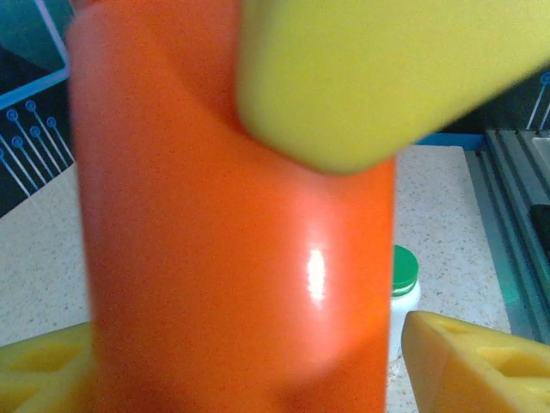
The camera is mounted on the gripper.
real distance the white bottle near (405,288) to the surface at (451,304):
13cm
Euclidean the surface at (79,233)–the surface at (59,170):
22cm
distance the surface at (513,161) to the surface at (15,39):
80cm
the surface at (451,304) depth value:
32cm
depth of the white bottle near (405,288):
23cm
the surface at (59,170) z-depth:
63cm
